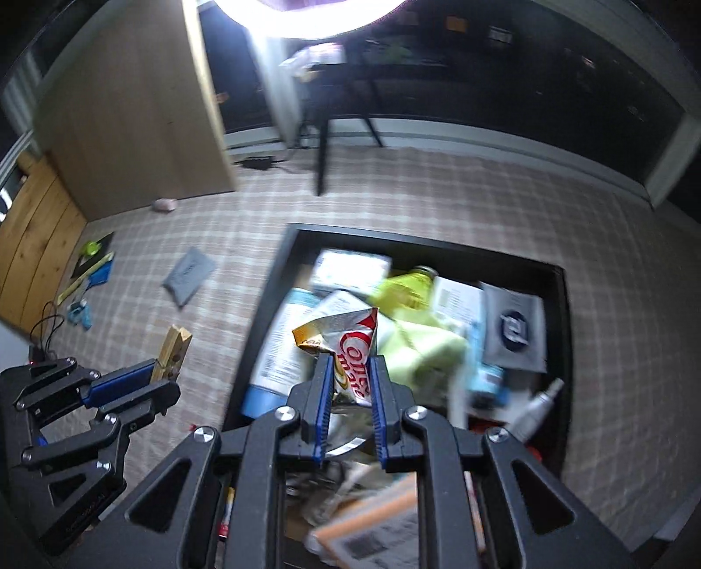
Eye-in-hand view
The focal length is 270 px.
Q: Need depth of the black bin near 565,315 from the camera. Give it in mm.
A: Around 210 mm.
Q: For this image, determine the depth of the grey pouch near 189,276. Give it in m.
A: Around 0.320 m.
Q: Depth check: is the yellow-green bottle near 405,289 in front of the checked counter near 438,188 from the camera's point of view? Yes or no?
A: Yes.
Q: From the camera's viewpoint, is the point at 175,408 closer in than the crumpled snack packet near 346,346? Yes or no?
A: No.
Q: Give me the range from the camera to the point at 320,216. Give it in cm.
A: Around 34.5 cm.
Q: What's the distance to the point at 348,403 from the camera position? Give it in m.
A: Around 0.135 m.
